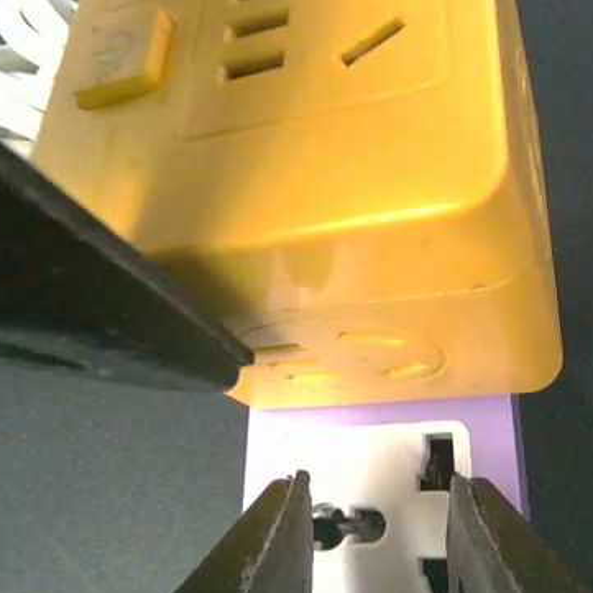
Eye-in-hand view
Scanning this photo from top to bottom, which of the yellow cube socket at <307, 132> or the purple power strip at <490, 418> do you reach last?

the purple power strip

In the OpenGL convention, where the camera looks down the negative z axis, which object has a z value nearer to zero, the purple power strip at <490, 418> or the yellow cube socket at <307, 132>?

the yellow cube socket

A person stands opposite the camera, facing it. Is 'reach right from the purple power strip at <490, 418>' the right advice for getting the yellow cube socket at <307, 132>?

yes

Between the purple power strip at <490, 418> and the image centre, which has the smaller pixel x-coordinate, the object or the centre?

the centre

